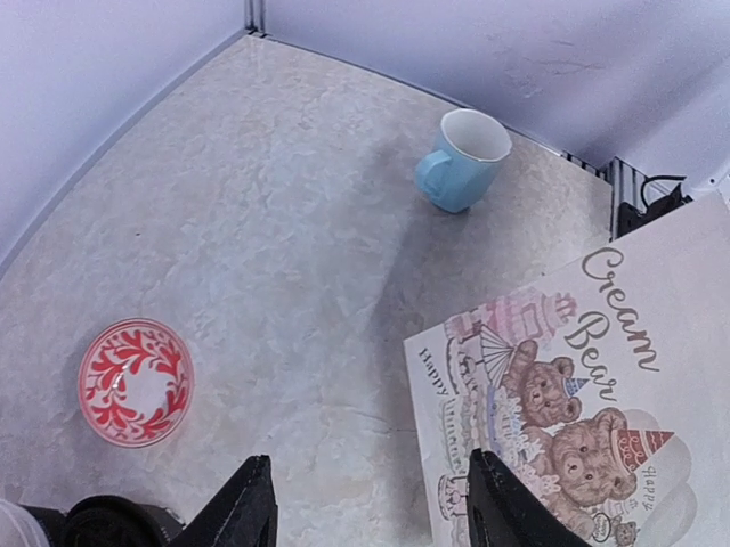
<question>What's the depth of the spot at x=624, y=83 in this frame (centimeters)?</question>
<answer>50.0</answer>
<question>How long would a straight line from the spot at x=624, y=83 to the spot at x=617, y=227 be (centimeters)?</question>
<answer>23.5</answer>
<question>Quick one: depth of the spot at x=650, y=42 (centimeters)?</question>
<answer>42.3</answer>
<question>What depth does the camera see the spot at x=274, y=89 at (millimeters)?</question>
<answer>566</answer>
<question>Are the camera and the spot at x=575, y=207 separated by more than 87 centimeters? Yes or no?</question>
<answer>no</answer>
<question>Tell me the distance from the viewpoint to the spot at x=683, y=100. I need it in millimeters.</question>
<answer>461</answer>
